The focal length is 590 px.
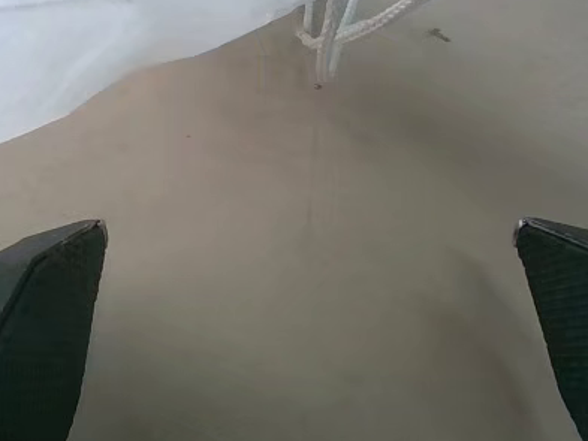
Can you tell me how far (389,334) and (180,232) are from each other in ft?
0.155

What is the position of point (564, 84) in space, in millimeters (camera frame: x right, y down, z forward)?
(75, -38, 167)

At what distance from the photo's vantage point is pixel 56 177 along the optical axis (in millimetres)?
129

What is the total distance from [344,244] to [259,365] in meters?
0.032

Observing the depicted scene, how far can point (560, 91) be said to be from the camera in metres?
0.164

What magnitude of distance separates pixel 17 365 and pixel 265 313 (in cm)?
5.3

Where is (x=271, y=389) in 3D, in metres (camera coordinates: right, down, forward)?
(-0.004, 0.029, 0.101)

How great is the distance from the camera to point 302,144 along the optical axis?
143mm

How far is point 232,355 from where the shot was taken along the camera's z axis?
105 mm

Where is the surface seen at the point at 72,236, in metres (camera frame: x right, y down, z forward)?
(-0.032, 0.002, 0.084)

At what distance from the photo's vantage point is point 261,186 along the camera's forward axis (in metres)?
0.133

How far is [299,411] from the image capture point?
99 mm

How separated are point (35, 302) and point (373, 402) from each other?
0.057 meters

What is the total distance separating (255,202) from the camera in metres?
0.130

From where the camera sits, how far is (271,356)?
4.16 inches

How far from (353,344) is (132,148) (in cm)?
7.0

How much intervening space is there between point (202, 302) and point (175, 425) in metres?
0.025

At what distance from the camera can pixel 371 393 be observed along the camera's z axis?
3.99 inches
